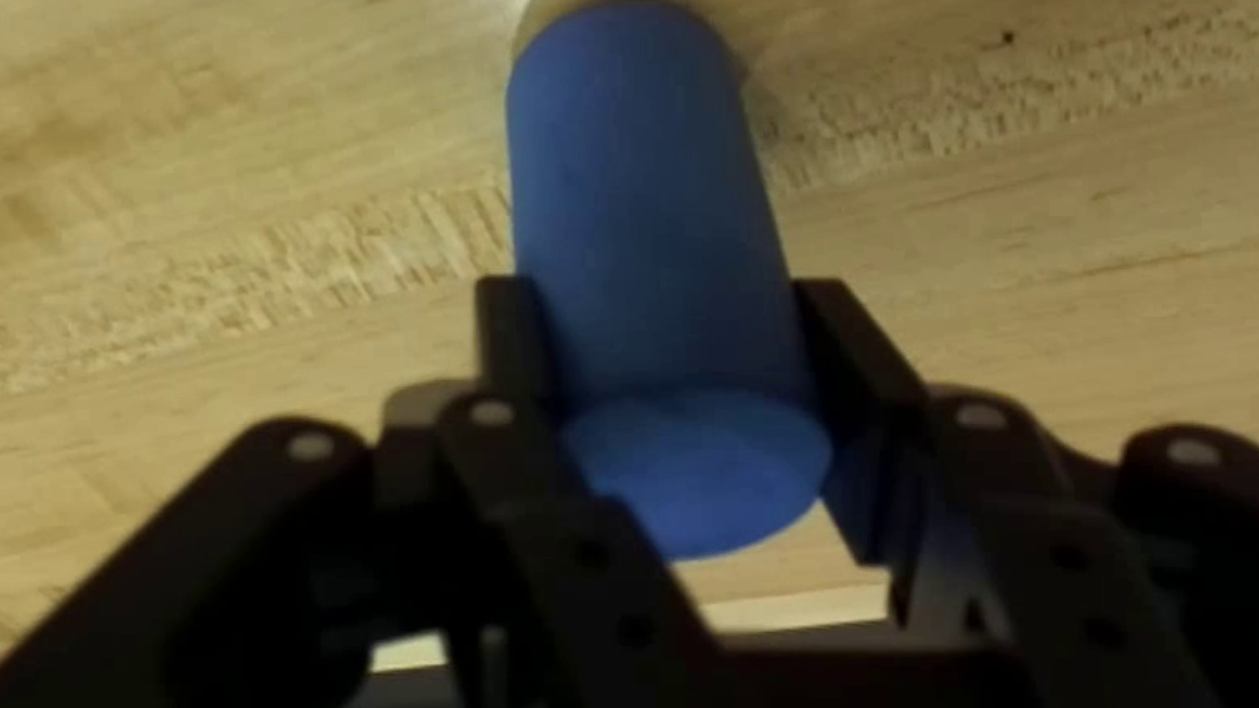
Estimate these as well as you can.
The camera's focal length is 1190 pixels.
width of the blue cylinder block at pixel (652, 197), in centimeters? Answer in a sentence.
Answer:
The real width of the blue cylinder block at pixel (652, 197) is roughly 3.4 cm.
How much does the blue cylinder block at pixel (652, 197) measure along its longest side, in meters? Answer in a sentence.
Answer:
At full length, the blue cylinder block at pixel (652, 197) measures close to 0.083 m.
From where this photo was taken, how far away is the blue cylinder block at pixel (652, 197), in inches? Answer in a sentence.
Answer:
From the lens, the blue cylinder block at pixel (652, 197) is about 6.2 in away.
